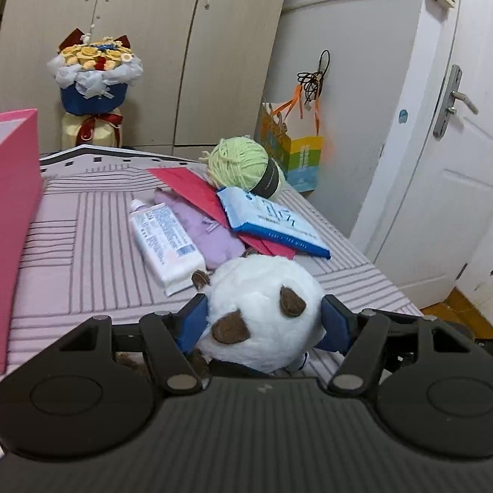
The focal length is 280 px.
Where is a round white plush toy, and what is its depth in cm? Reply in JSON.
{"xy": [264, 315], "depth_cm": 14.3}
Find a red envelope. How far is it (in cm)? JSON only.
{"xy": [199, 192], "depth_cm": 30.0}
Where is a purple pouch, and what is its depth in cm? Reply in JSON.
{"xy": [207, 231], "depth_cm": 26.1}
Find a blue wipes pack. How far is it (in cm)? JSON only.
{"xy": [275, 224], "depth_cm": 28.6}
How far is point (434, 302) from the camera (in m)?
1.313
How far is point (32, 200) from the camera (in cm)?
24.5
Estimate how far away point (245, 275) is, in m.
0.157
